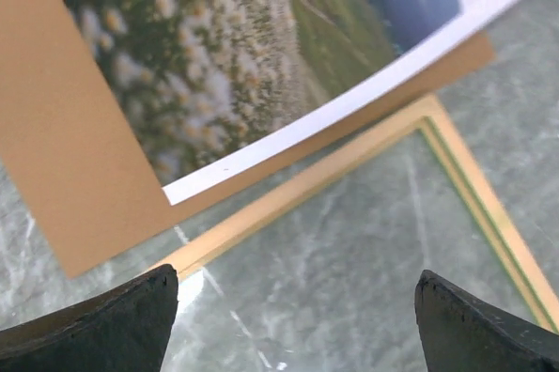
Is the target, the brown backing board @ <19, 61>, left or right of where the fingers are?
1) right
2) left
2) left
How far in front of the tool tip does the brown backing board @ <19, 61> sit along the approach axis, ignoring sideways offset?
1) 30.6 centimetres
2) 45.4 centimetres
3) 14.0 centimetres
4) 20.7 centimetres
4) 20.7 centimetres
